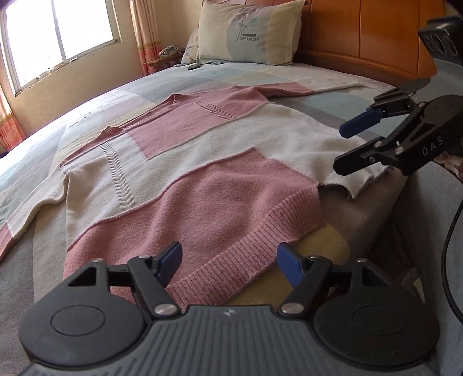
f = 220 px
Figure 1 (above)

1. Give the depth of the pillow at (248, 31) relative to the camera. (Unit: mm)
Approx. 789 millimeters.
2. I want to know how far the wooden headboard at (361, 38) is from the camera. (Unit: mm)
Approx. 566 millimeters.
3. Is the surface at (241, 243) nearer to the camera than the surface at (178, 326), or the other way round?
The surface at (178, 326).
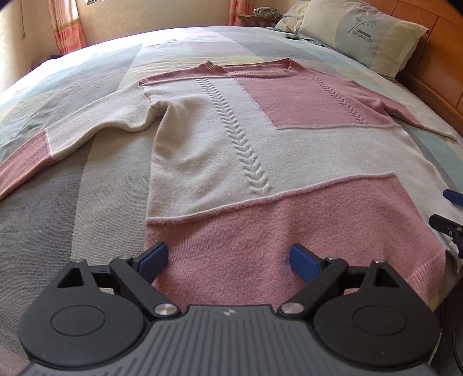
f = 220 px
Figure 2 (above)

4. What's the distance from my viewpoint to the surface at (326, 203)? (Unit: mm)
Approx. 190 millimeters.
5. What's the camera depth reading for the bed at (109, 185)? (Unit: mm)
Approx. 193 millimeters.
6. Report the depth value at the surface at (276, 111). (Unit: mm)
Approx. 294 millimeters.
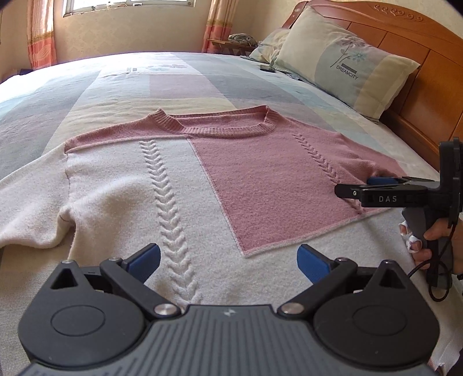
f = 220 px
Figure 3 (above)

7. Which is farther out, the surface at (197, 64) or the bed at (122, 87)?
The surface at (197, 64).
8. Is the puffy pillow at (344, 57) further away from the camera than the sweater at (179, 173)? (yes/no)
Yes.
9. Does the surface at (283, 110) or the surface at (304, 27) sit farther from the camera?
The surface at (304, 27).
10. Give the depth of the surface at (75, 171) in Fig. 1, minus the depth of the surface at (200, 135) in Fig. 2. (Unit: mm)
49 millimeters.
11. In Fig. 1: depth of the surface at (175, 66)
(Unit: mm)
Approx. 1487 millimeters.
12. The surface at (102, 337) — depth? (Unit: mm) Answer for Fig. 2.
Approx. 43 millimeters.
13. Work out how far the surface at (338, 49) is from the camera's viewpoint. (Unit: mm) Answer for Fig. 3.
Approx. 669 millimeters.
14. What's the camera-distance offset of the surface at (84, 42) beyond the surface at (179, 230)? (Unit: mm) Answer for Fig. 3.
Approx. 1223 millimeters.
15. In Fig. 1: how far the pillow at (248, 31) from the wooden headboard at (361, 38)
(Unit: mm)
Approx. 511 millimeters.
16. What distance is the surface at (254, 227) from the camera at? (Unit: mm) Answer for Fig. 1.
Approx. 203 millimeters.
